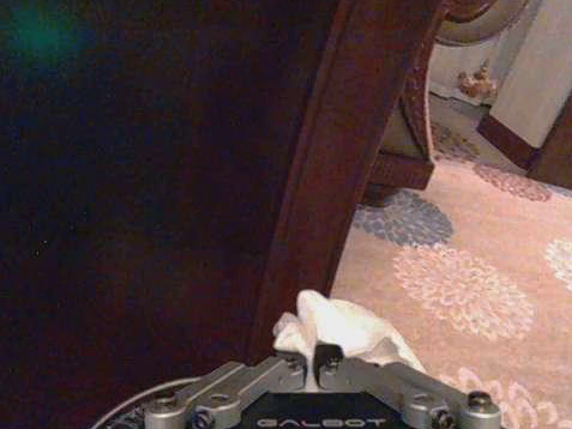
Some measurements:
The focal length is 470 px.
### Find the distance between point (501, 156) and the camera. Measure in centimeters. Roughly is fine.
I'd say 200cm.

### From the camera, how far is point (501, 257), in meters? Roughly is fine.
About 1.23m.

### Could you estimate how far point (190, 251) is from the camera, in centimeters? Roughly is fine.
Estimated at 43cm.

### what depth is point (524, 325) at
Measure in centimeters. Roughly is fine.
Approximately 99cm.

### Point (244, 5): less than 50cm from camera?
yes

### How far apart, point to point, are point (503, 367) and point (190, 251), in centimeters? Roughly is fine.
Close to 70cm.

